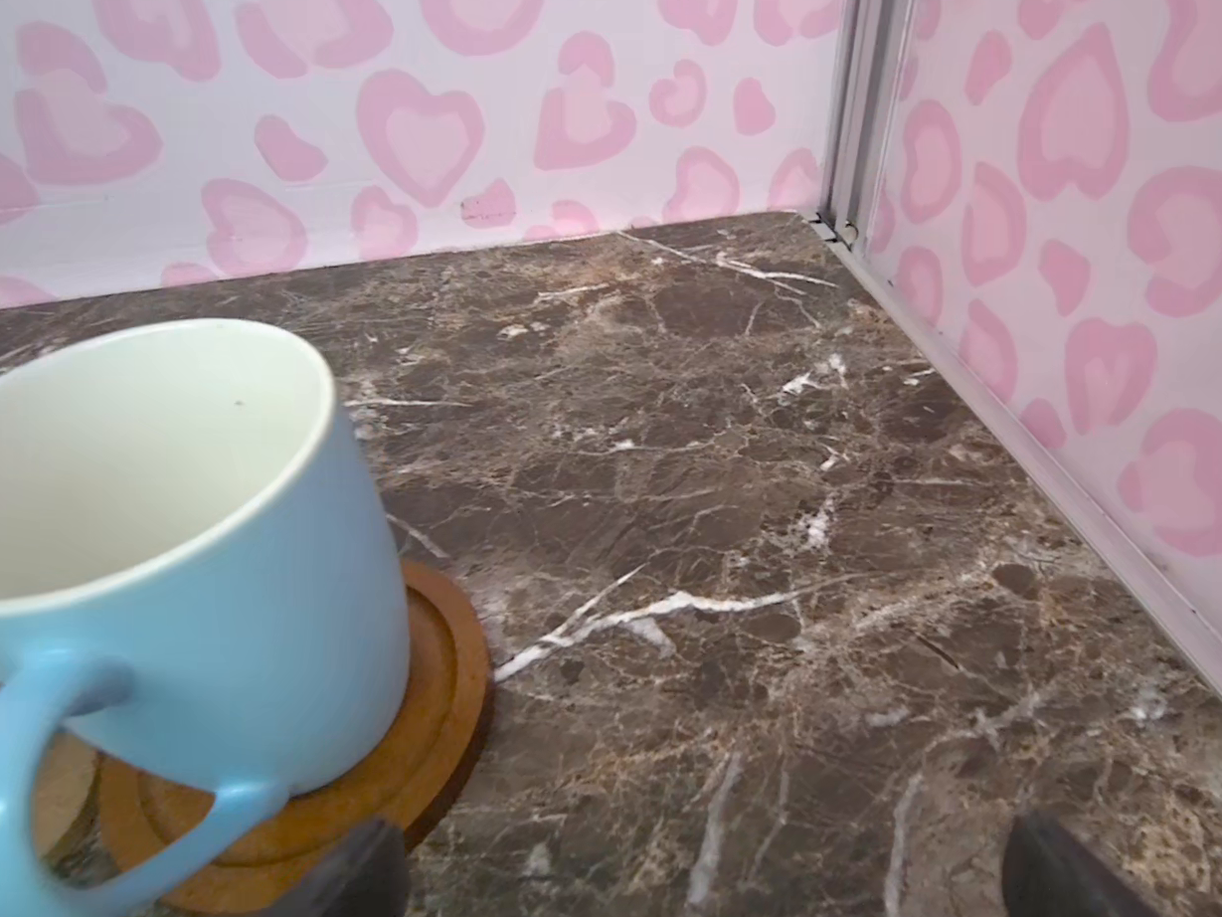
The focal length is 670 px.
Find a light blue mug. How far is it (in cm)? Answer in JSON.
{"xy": [126, 526], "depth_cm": 17.6}
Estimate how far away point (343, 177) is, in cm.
42.5
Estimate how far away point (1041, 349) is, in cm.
38.3
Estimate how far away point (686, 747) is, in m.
0.212
